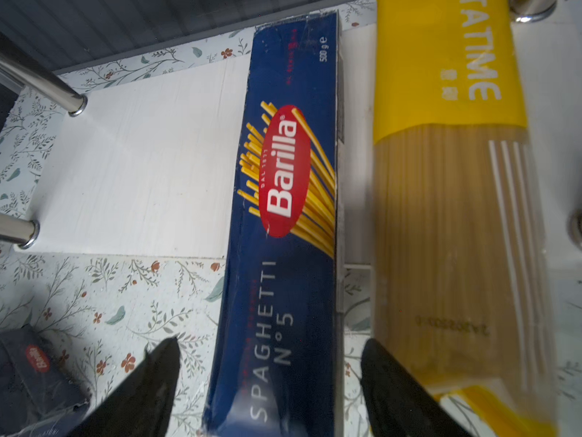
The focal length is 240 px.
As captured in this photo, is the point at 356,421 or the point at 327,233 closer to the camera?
the point at 327,233

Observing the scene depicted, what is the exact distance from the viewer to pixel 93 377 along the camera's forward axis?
24.6cm

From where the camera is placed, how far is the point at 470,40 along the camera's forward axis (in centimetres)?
16.0

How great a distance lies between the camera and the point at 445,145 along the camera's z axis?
0.141 metres

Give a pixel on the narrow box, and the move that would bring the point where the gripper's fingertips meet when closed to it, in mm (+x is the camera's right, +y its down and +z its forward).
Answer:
(284,189), offset (5, -64, 48)

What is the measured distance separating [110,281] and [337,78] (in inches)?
12.40

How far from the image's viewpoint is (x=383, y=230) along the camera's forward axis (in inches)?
5.74

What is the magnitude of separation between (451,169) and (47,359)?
1.313 feet

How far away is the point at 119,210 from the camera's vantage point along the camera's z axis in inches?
8.72

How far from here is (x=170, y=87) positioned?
258mm

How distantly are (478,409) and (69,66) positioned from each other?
2.582 ft

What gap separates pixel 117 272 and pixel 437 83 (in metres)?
0.350

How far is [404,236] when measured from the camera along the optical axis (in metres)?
0.136

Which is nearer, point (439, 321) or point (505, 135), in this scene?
point (439, 321)

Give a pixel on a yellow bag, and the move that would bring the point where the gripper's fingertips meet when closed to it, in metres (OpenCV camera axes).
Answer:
(451, 227), offset (0.088, -0.045, 0.033)

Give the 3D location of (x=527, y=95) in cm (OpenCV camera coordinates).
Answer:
(15.2, -7.5, 17.1)

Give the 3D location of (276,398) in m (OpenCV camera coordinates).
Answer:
(-0.007, 0.077, 0.113)

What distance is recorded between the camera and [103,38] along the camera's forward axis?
430mm

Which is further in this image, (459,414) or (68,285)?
(68,285)
